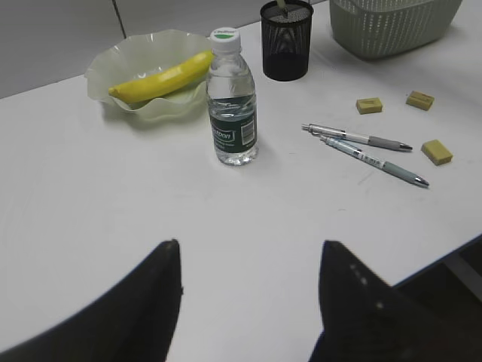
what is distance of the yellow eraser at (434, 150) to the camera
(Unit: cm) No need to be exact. The depth is 48 cm.
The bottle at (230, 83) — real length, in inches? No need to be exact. About 7 in.
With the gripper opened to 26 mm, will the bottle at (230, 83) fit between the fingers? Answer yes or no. No.
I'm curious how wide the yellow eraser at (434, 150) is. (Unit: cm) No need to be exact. Close to 4 cm.
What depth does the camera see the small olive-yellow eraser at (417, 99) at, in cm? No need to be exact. The camera is 55 cm from the small olive-yellow eraser at (417, 99).
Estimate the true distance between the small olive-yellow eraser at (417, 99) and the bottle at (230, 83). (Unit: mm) Looks like 303 mm.
